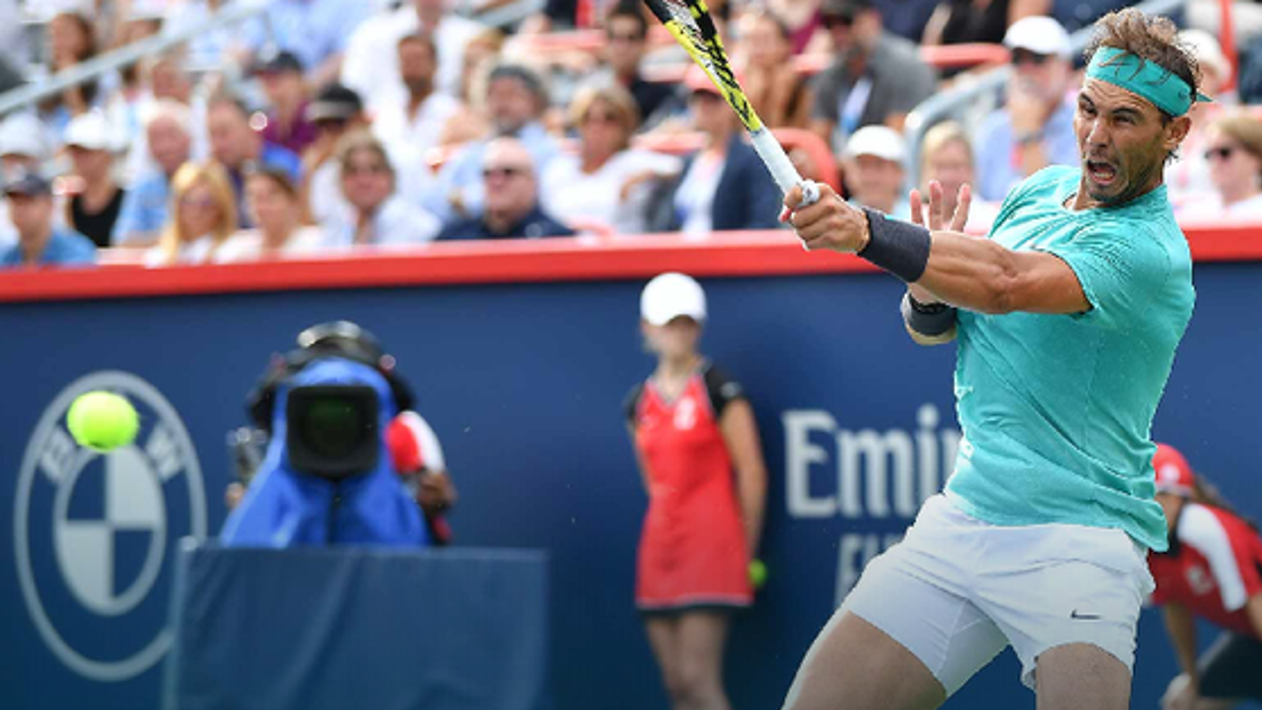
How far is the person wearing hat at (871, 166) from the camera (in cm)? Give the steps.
Endpoints: (875, 125), (875, 209)
Physical size ~ 30.8 cm
Size in the image = 209 - 125 = 84 px
Focal length ~ 4210 px
Depth = focal length * physical size / size in the image = 4210 * 30.8 / 84 = 1543.7 cm
